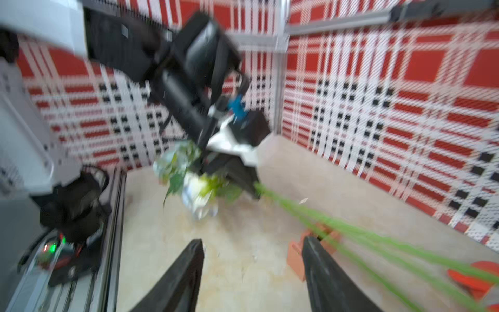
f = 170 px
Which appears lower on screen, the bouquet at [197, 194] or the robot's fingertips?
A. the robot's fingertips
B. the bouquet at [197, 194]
A
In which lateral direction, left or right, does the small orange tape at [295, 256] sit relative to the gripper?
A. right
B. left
A
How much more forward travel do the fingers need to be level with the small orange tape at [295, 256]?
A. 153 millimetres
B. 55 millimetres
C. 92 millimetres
A
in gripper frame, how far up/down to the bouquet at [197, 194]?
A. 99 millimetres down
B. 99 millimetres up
A
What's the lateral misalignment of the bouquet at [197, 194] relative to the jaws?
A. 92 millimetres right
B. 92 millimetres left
B
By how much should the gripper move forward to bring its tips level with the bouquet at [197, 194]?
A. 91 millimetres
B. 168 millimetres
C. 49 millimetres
B
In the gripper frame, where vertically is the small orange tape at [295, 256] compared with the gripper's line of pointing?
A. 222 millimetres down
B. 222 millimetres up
A
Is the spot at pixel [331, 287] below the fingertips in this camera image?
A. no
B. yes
B
